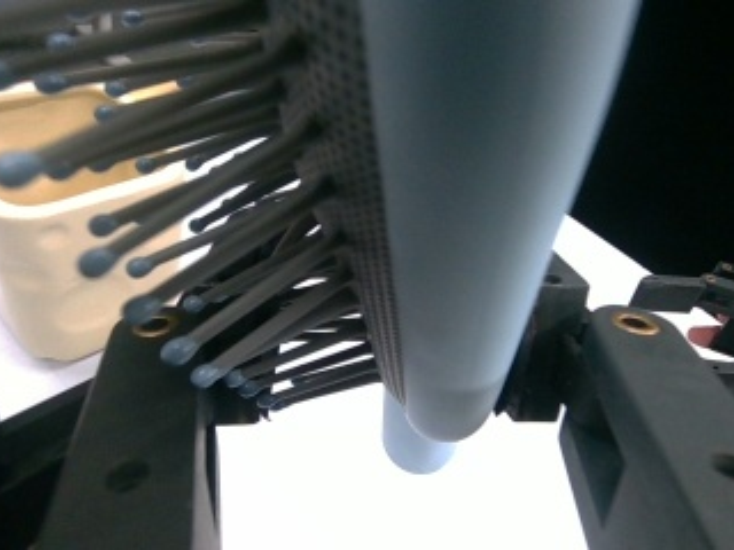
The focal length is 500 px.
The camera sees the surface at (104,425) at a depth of 0.06 m.
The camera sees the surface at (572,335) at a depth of 0.09 m.
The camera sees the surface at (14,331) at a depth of 0.23 m.
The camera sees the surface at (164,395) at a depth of 0.07 m.
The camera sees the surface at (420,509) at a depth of 0.26 m.
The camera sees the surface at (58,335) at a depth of 0.22 m.
